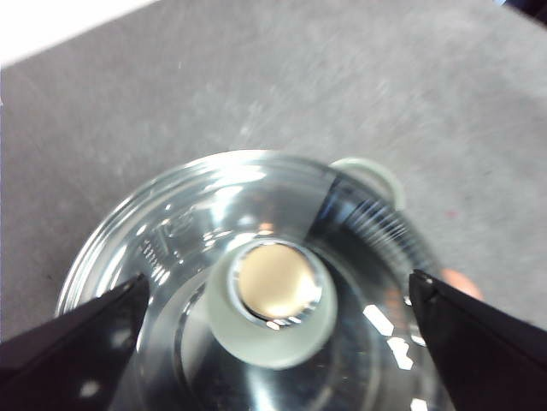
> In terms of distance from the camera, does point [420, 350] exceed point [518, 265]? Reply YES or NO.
NO
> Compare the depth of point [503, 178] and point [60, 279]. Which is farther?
point [503, 178]
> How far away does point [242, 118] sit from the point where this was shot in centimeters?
49.9 cm
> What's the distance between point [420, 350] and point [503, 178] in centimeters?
32.8 cm
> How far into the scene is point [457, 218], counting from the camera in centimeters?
45.7 cm
